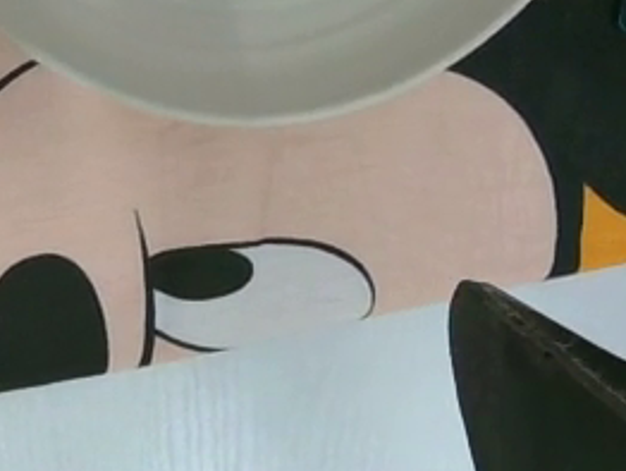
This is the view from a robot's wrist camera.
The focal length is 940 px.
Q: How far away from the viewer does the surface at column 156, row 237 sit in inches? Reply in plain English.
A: It's roughly 10.2 inches from the lens.
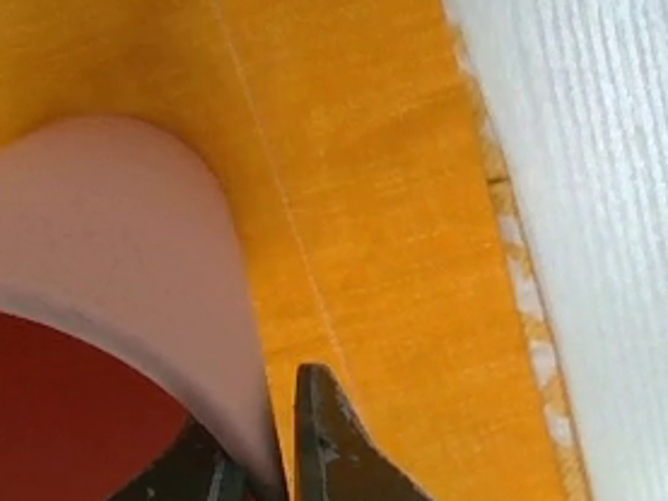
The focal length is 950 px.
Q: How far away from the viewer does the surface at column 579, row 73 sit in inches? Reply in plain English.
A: It's roughly 8.4 inches from the lens.
